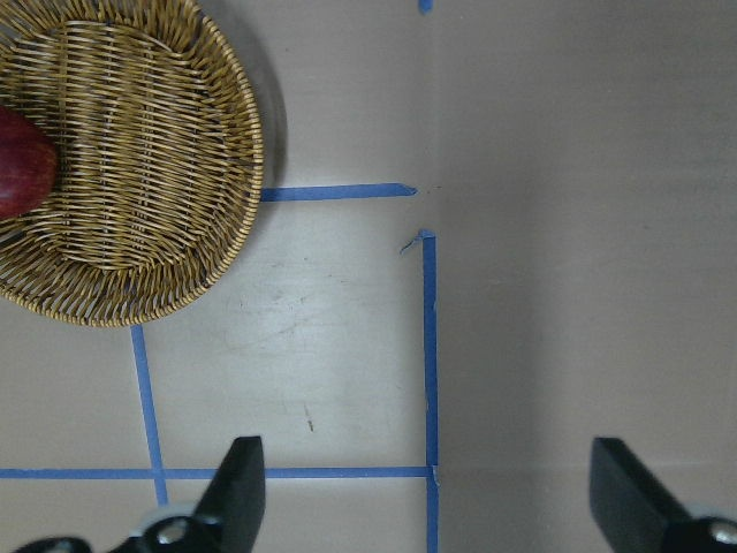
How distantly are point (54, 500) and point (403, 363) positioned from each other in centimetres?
34.4

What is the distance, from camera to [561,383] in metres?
0.435

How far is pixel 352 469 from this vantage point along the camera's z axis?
0.463 m

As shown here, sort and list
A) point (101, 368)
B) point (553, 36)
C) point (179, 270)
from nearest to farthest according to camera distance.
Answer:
point (553, 36)
point (179, 270)
point (101, 368)

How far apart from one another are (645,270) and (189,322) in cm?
35.9

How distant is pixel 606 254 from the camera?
1.332 feet

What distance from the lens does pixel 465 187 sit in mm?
398

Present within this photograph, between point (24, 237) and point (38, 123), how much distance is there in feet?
0.283

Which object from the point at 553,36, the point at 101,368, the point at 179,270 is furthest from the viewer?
the point at 101,368

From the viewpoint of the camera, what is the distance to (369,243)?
412 mm

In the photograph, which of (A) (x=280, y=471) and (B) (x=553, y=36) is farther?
(A) (x=280, y=471)

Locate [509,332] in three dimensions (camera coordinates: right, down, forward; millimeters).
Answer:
(104, 45, 425)

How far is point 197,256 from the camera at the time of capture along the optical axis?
40.3cm

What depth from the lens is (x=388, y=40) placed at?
37.4cm

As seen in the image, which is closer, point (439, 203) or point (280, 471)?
point (439, 203)

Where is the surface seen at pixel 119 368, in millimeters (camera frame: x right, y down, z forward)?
(-216, 77, 448)

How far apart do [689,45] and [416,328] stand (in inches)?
10.92

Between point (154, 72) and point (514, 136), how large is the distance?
26.0 centimetres

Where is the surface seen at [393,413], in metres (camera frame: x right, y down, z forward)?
(0.012, 0.114, 0.448)

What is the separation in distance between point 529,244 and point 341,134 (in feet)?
0.533

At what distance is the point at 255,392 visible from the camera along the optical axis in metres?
0.448

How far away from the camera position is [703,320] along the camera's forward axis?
416 millimetres

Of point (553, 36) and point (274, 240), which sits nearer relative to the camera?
point (553, 36)
